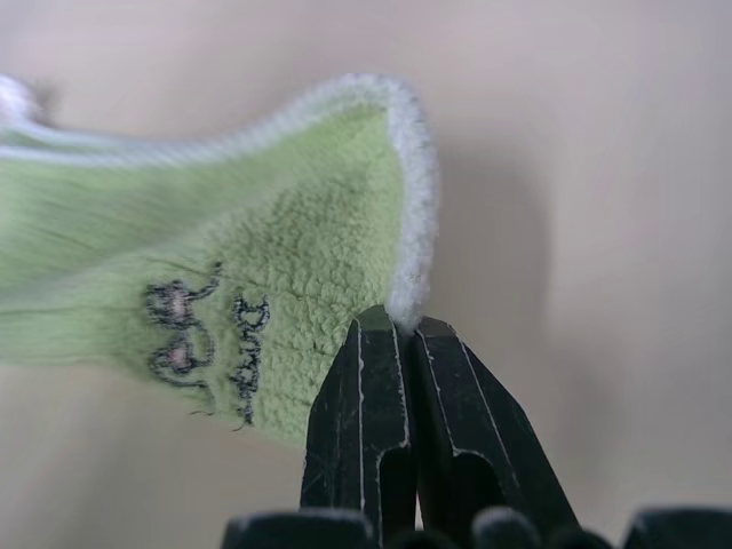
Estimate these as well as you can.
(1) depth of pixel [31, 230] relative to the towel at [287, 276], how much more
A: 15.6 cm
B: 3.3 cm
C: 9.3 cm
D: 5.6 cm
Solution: D
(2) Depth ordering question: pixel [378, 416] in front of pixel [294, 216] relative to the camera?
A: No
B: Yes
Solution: B
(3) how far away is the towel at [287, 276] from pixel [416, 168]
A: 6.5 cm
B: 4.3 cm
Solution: B
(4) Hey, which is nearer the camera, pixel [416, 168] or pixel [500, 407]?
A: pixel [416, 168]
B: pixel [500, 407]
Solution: B
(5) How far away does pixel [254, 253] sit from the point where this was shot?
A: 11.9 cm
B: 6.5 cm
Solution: A
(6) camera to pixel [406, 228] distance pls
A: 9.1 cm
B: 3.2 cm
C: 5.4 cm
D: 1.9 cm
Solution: A
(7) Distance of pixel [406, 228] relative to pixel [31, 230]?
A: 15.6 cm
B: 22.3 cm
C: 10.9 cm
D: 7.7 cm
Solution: A
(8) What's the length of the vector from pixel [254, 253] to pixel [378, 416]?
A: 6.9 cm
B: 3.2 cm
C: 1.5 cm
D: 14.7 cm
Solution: A
